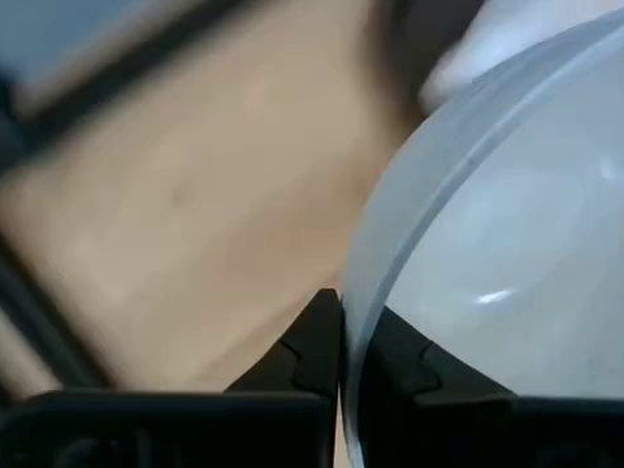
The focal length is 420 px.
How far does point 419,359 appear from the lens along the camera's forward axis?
2.77 inches

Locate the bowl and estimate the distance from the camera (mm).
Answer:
(545, 234), 130 mm

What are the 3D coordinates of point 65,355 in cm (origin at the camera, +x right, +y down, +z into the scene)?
(-14.4, 7.1, 23.6)

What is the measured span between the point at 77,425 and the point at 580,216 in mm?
138

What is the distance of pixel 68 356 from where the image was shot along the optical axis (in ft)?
0.777

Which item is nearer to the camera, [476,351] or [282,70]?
[476,351]

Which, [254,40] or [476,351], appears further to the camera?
[254,40]

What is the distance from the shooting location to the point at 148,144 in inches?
9.87

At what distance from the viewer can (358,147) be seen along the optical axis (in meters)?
0.267

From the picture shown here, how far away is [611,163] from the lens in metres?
0.121

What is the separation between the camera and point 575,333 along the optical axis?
0.138m

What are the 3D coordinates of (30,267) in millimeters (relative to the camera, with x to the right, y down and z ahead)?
(-170, 20, 243)

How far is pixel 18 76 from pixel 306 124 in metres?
0.167

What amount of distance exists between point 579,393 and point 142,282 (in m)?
0.223

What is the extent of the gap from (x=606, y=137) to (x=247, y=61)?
20.0cm

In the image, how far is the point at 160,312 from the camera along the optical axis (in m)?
0.255

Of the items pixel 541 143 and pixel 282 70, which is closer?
pixel 541 143

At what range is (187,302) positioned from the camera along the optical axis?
0.843ft
